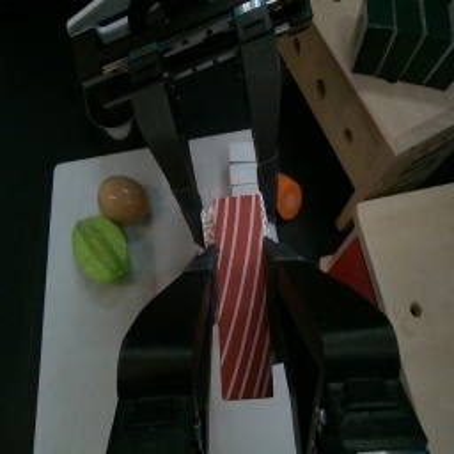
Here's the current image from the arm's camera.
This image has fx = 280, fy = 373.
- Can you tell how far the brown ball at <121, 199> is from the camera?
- 31.5 cm
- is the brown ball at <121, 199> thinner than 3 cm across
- No
